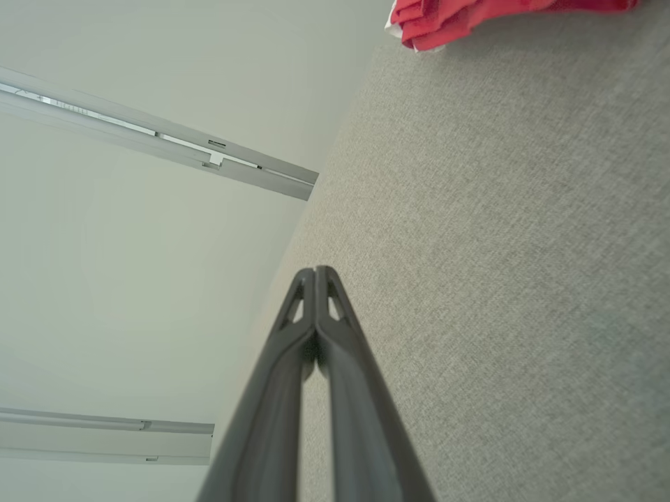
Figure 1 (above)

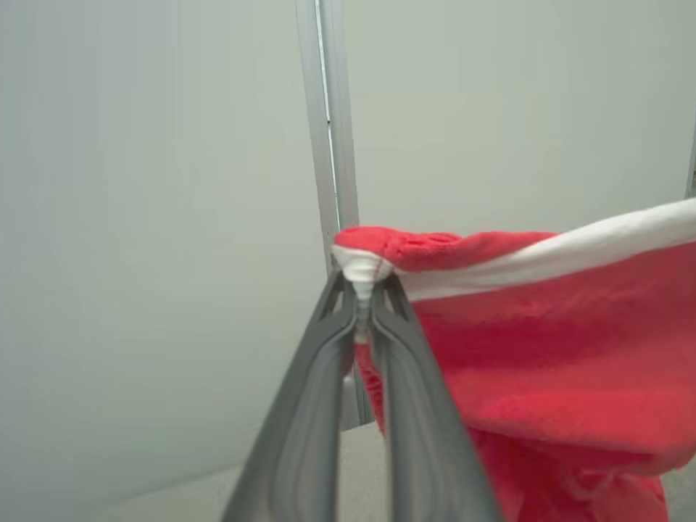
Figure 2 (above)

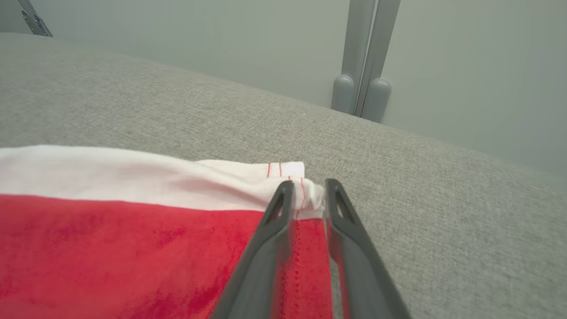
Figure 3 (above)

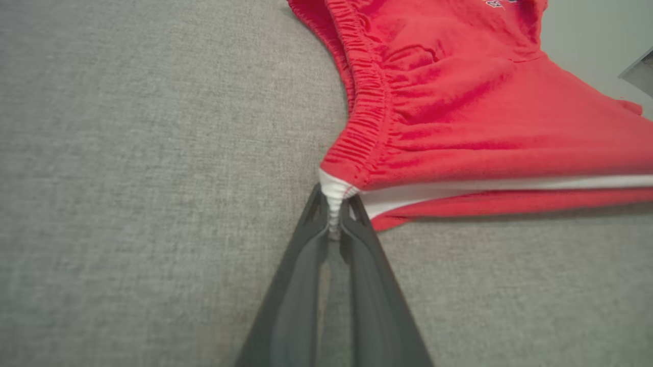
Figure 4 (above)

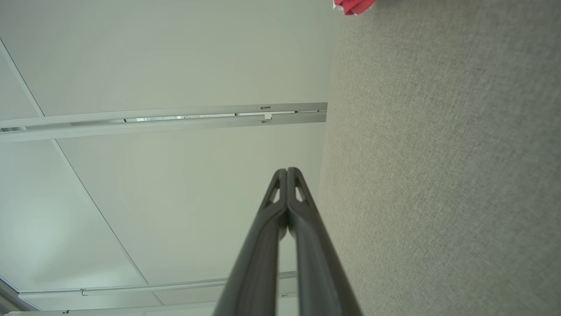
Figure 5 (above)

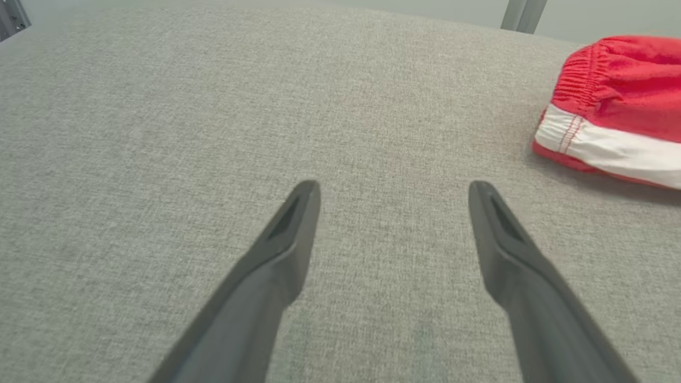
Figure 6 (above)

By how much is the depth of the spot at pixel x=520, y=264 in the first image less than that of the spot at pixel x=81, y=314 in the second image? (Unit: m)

0.378 m

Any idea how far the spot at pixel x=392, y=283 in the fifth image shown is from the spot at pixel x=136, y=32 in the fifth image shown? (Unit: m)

approximately 0.759 m

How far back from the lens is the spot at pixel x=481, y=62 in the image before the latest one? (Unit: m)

approximately 0.120 m

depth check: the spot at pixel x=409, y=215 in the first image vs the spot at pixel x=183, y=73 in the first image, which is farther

the spot at pixel x=183, y=73 in the first image

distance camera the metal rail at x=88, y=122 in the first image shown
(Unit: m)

approximately 0.553 m

